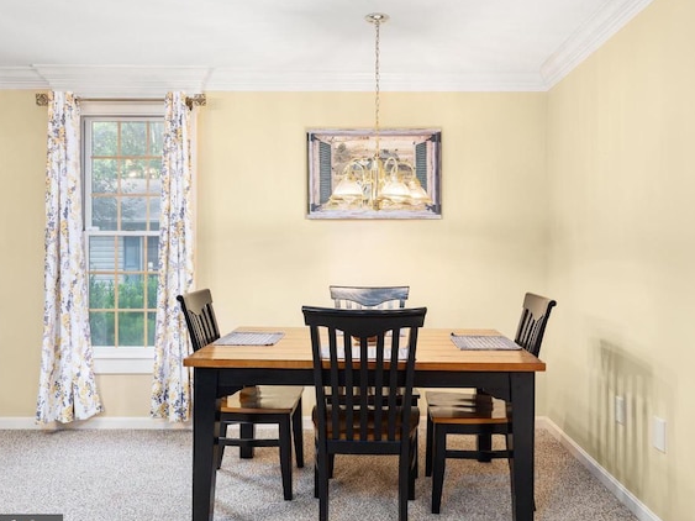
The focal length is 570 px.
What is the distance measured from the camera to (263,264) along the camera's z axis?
422cm

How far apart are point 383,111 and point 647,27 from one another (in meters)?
1.93

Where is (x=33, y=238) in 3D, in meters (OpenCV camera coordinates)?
(-2.30, -0.16, 4.23)

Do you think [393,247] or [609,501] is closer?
[609,501]

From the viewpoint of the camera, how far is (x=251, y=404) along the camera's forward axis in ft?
9.94

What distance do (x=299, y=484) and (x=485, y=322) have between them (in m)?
1.81

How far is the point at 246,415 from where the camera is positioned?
2893 mm

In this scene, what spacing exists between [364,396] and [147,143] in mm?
2833

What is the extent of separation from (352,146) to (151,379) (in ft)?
7.44

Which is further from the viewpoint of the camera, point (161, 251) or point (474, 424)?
point (161, 251)

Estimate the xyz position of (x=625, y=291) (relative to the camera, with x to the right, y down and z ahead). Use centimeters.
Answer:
(143, 16, 289)

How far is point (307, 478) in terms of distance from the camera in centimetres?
325

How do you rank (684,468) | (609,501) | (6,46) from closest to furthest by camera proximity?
1. (684,468)
2. (609,501)
3. (6,46)

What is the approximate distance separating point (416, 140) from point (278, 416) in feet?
7.45

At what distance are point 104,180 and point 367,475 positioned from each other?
2868 mm

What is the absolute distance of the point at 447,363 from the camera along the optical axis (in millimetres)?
2519

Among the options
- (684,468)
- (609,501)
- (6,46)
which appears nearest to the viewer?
(684,468)

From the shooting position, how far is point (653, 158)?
2.58 m

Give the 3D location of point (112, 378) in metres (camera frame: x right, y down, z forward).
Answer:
(-1.72, 0.86, 4.24)

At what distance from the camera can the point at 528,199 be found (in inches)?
163

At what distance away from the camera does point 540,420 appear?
4201 millimetres

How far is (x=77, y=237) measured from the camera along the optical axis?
4.11 m

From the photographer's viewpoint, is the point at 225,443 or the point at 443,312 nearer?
the point at 225,443
